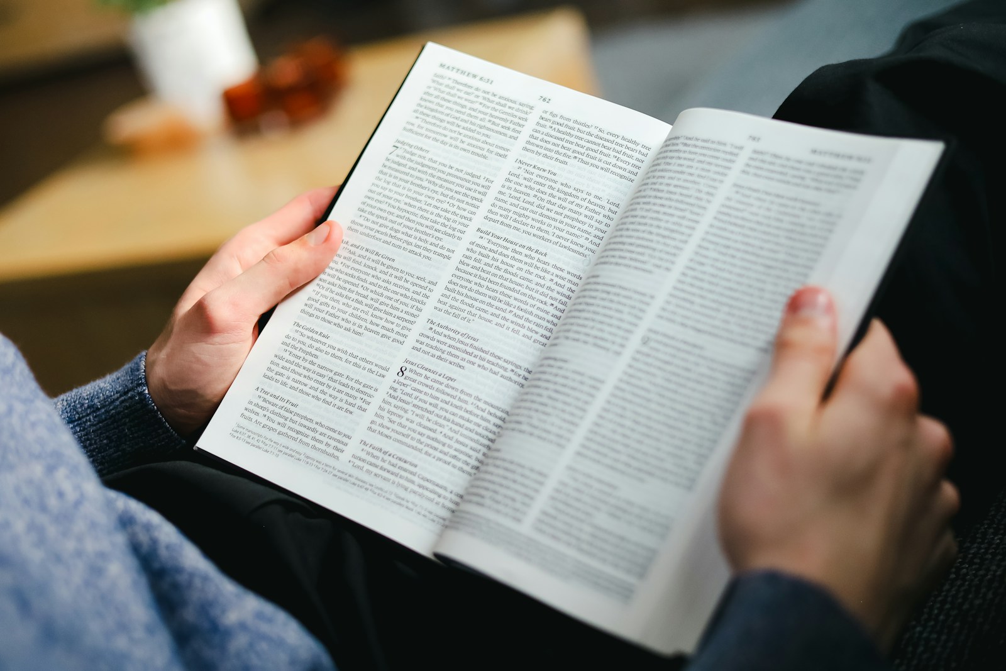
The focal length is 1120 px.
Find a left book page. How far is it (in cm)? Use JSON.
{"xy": [432, 293], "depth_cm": 48.2}
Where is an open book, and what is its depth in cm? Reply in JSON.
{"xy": [561, 331], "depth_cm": 44.8}
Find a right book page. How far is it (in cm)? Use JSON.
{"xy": [678, 367], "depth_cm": 41.2}
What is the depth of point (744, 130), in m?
0.441
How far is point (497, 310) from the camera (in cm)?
47.0
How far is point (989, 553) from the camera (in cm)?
44.0
